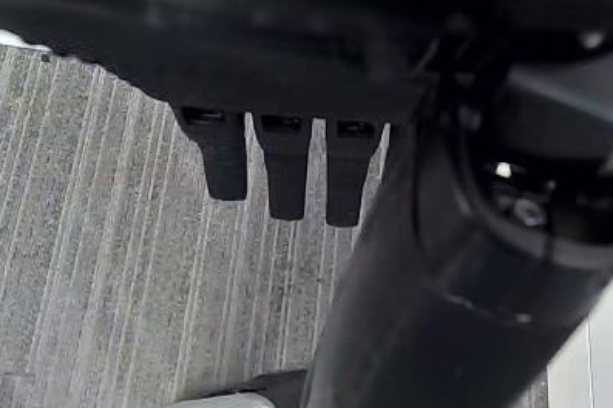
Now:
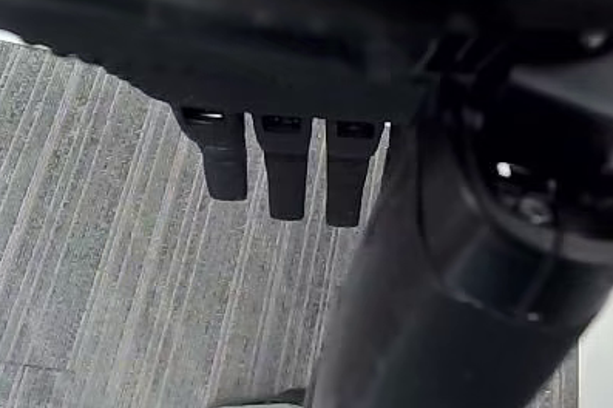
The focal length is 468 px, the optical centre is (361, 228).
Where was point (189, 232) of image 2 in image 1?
[142, 223]
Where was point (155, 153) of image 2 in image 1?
[99, 142]
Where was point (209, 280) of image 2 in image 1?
[167, 271]
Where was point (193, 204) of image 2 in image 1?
[145, 193]
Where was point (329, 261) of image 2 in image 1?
[292, 243]
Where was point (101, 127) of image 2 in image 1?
[39, 119]
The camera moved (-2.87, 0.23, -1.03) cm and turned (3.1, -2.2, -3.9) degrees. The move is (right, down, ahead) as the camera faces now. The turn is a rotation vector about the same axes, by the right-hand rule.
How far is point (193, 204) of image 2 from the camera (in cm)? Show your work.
In image 1: (145, 193)
Lens distortion: small
Corrected for the turn = (145, 193) rotated by (-3.1, 2.2, 3.9) degrees = (169, 205)
Shift in x = 169 - 193 = -24 px
Pixels from centre = 169 - 361 = -192 px
Depth = (focal length · move right - pixels from centre · move ahead) / shift = (468 · (-2.87) - (-192) · (-1.03)) / (-24) = (-1343.16 - 197.76) / (-24) = -1540.92 / (-24) = 64.2 cm
